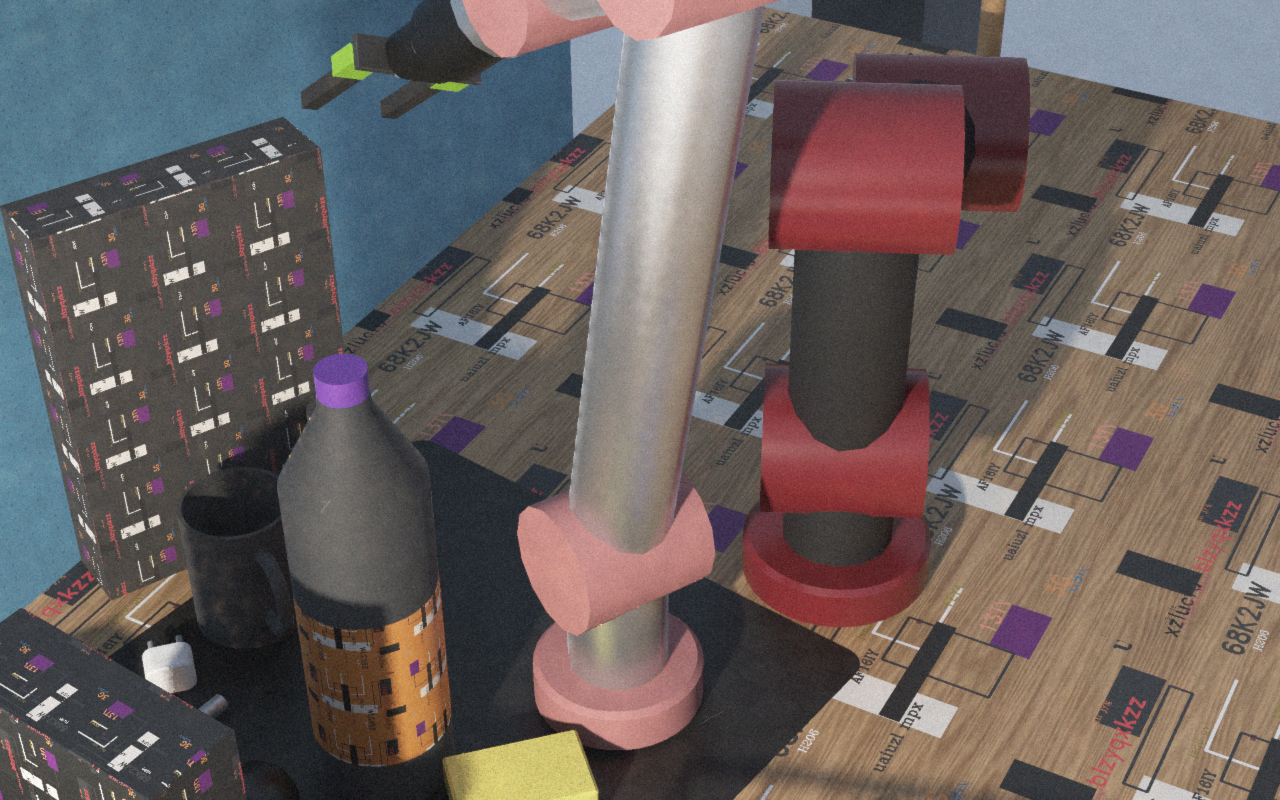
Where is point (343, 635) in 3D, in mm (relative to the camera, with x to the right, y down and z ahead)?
(-174, 138, 1180)

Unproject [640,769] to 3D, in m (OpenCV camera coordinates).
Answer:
(0.000, 0.238, 1.294)

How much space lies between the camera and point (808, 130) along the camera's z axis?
3.797ft

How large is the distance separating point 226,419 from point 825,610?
1.439 feet

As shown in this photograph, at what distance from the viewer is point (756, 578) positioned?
4.637ft

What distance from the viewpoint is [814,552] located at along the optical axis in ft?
4.581

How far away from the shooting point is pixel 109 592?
1.423 meters

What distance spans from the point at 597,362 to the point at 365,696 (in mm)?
257

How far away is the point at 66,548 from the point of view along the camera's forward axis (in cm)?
180.1

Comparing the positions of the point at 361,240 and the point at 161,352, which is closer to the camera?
the point at 161,352

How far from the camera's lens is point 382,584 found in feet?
3.805

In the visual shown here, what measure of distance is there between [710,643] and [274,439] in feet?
1.133

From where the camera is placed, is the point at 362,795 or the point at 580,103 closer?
the point at 362,795

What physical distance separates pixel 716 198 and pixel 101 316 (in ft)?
1.564

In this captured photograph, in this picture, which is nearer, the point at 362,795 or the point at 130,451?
the point at 362,795

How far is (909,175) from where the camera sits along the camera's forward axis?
115.2cm

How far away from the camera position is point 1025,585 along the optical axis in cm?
143.3
